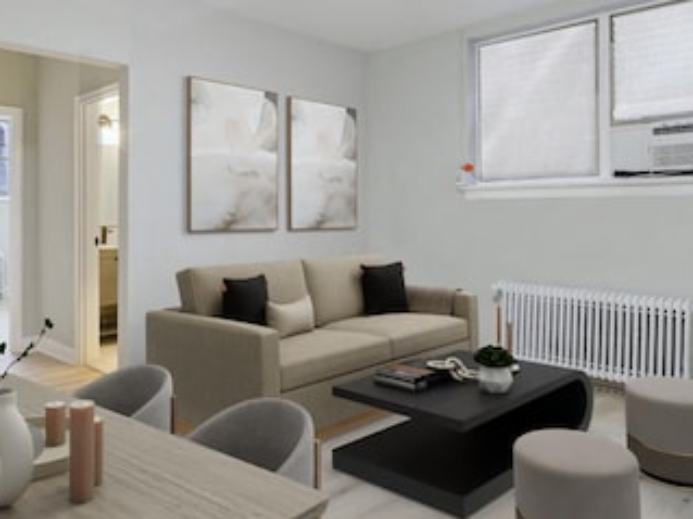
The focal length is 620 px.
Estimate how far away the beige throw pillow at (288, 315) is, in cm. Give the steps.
Opposite edges: (267, 322), (314, 312)
Physical size ≈ 28.9 cm
Size in pixels = √((314 − 267)² + (322 − 312)²) = 48 px
Depth = focal length × physical size / size in pixels = 620 × 28.9 / 48 = 373.3 cm
